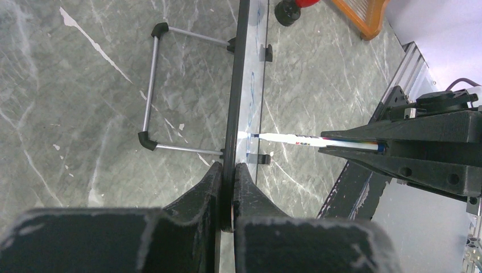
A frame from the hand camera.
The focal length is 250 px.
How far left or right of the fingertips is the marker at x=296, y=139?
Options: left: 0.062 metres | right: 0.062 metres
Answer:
right: 0.062 metres
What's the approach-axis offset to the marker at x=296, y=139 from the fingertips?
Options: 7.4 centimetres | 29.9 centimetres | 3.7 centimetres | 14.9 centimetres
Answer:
7.4 centimetres
